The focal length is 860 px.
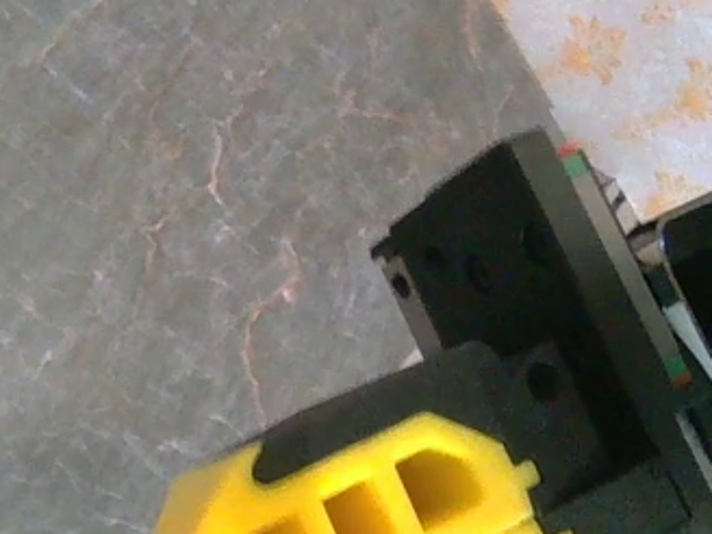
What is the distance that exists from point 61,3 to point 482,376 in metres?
0.338

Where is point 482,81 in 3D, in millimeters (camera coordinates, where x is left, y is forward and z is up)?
(-90, 624, 133)

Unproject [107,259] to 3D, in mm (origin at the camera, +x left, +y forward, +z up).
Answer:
(109, 367, 3)

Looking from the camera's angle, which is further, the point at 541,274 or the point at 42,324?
the point at 42,324

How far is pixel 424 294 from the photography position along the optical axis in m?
0.163

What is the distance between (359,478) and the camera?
114 millimetres

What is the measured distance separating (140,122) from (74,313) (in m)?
0.103

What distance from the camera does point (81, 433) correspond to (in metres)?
0.336

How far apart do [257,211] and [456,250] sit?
0.298 m

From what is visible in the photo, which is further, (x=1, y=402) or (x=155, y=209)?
(x=155, y=209)

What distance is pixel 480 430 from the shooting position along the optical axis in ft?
0.388

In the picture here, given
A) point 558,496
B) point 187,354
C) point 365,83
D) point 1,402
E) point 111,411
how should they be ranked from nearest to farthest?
point 558,496 < point 1,402 < point 111,411 < point 187,354 < point 365,83

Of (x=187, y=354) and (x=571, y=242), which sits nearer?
(x=571, y=242)

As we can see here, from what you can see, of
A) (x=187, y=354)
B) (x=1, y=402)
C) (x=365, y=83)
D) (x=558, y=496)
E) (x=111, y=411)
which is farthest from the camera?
(x=365, y=83)

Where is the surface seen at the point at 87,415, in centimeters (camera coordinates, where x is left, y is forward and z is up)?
(10.9, 34.0, -6.1)

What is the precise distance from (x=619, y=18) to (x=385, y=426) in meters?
0.611

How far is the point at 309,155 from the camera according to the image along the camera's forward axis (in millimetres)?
475

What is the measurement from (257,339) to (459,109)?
10.11 inches

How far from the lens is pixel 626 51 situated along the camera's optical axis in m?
0.666

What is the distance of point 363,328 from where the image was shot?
1.532 feet

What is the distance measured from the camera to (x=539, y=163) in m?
0.130

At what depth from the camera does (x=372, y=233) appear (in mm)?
493

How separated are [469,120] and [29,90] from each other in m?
0.322
